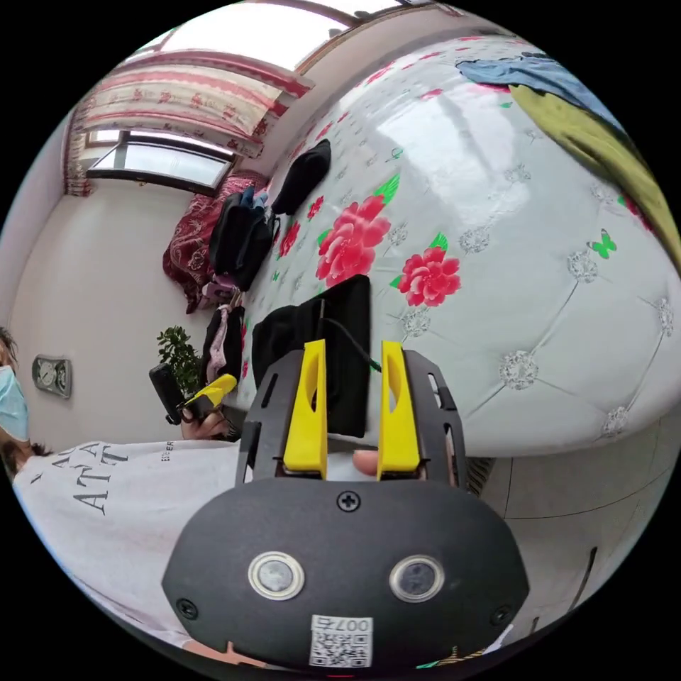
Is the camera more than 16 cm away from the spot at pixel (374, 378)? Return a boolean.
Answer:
True
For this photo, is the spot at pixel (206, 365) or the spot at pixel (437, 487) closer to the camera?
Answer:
spot at pixel (437, 487)
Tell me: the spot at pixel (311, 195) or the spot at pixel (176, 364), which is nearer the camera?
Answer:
spot at pixel (311, 195)
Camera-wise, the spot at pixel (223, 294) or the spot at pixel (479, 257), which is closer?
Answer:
spot at pixel (479, 257)
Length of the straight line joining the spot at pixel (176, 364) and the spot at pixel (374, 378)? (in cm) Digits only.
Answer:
135.4
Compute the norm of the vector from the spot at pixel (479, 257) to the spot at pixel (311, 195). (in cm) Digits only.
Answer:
65.9
